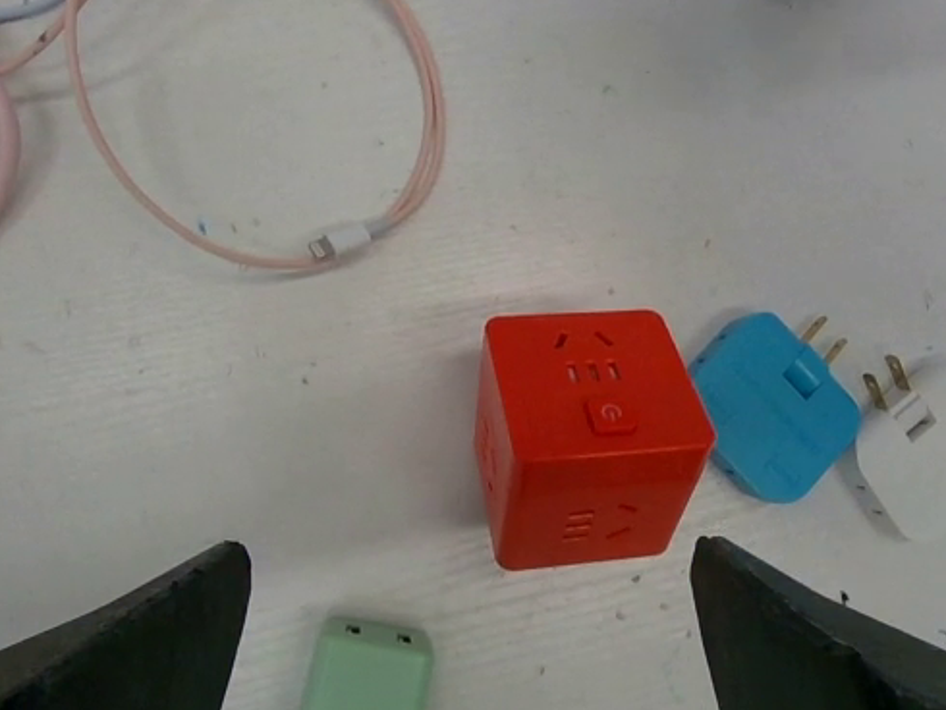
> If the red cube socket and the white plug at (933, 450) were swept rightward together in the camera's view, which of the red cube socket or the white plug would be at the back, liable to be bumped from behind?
the red cube socket
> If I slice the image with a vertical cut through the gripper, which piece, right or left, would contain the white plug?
right
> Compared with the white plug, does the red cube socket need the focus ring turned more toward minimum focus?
yes
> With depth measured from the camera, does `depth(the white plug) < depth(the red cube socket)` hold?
no
